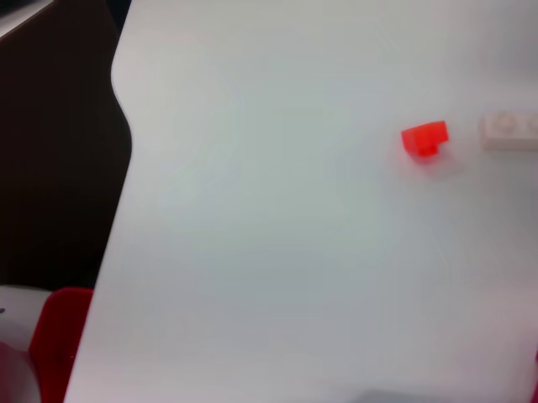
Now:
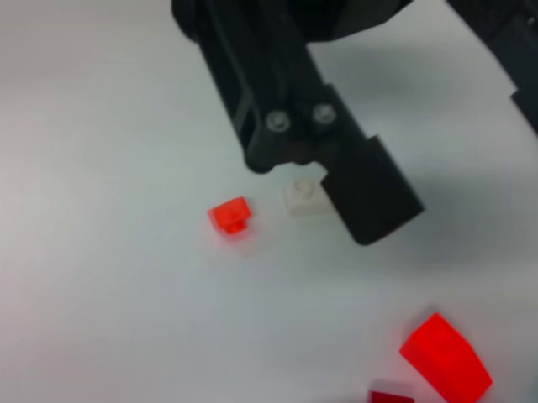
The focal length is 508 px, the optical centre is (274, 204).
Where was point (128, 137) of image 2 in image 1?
[324, 49]
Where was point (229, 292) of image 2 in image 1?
[416, 212]
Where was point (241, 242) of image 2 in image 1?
[432, 166]
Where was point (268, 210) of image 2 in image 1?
[462, 139]
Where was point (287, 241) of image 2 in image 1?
[480, 172]
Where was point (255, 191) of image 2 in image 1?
[449, 117]
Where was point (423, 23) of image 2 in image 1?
out of view
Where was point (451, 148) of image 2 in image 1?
out of view
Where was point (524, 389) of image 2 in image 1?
out of view
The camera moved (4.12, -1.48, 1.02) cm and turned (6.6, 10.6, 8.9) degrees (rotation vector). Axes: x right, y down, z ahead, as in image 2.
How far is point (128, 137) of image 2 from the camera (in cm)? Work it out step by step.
In image 1: (324, 49)
Lens distortion: small
Without the rotation = (324, 49) rotated by (-6.6, -10.6, -8.9) degrees = (210, 112)
Shift in x = 210 − 128 = 82 px
Pixels from centre = 210 − 274 = -64 px
Depth = (focal length × move right − pixels from centre × move ahead) ÷ shift = (508 × 4.12 − (-64) × 1.02) ÷ 82 = (2092.96 − (-65.28)) ÷ 82 = 2158.24 ÷ 82 = 26.3 cm
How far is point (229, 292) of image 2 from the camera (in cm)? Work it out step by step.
In image 1: (416, 212)
Lens distortion: small
Without the rotation = (416, 212) rotated by (-6.6, -10.6, -8.9) degrees = (323, 255)
Shift in x = 323 − 229 = 94 px
Pixels from centre = 323 − 274 = 49 px
Depth = (focal length × move right − pixels from centre × move ahead) ÷ shift = (508 × 4.12 − 49 × 1.02) ÷ 94 = (2092.96 − 49.98) ÷ 94 = 2042.98 ÷ 94 = 21.7 cm
